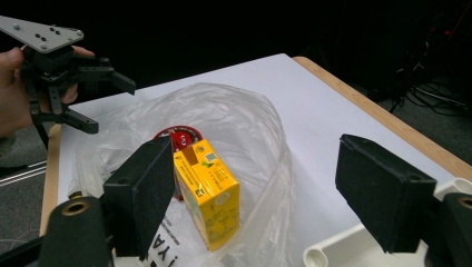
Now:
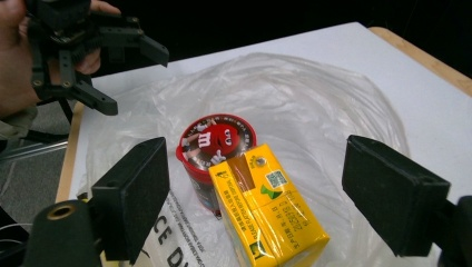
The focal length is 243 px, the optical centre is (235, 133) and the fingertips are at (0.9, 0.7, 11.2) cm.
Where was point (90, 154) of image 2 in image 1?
[79, 162]
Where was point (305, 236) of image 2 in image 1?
[226, 183]
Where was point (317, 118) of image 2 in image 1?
[247, 125]
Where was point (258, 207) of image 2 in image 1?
[200, 172]
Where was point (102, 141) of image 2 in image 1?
[87, 153]
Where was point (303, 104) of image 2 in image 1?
[237, 116]
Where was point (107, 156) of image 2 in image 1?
[91, 164]
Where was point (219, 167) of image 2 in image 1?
[177, 154]
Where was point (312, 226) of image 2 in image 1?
[230, 178]
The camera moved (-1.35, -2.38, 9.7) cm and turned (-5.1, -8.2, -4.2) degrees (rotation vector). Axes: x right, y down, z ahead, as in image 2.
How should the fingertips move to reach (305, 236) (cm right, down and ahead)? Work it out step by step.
In image 1: (226, 183)
Lens distortion: small
Without the rotation = (226, 183) rotated by (5.1, 8.2, 4.2) degrees = (258, 161)
Shift in y = 161 - 236 = -75 px
Pixels from centre = 161 - 133 = 28 px
Depth = (focal length · move down - pixels from centre · move ahead) / shift = (243 · (-2.38) - 28 · 9.7) / (-75) = (-578.34 - 271.6) / (-75) = -849.94 / (-75) = 11.3 cm
Right of the camera = (x - centre x) · depth / focal length = (305 - 235) · 11.3 / 243 = 3.3 cm
Down from the camera = (y - centre y) · depth / focal length = (236 - 133) · 11.3 / 243 = 4.8 cm
From the fingertips = (right, down, depth) - fingertips = (3.3, 4.8, 11.3) - (0.9, 0.7, 11.2) = (2.4, 4.1, 0.1) cm
Is that point where the fingertips would close? no
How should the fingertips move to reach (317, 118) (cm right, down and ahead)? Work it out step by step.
In image 1: (247, 125)
Lens distortion: small
Without the rotation = (247, 125) rotated by (5.1, 8.2, 4.2) degrees = (284, 105)
Shift in x = 284 - 317 = -33 px
Pixels from centre = 284 - 235 = 49 px
Depth = (focal length · move right - pixels from centre · move ahead) / shift = (243 · (-1.35) - 49 · 9.7) / (-33) = (-328.05 - 475.3) / (-33) = -803.35 / (-33) = 24.3 cm
Right of the camera = (x - centre x) · depth / focal length = (317 - 235) · 24.3 / 243 = 8.2 cm
Down from the camera = (y - centre y) · depth / focal length = (118 - 133) · 24.3 / 243 = -1.5 cm
From the fingertips = (right, down, depth) - fingertips = (8.2, -1.5, 24.3) - (0.9, 0.7, 11.2) = (7.3, -2.2, 13.1) cm
Is that point where the fingertips would close? no
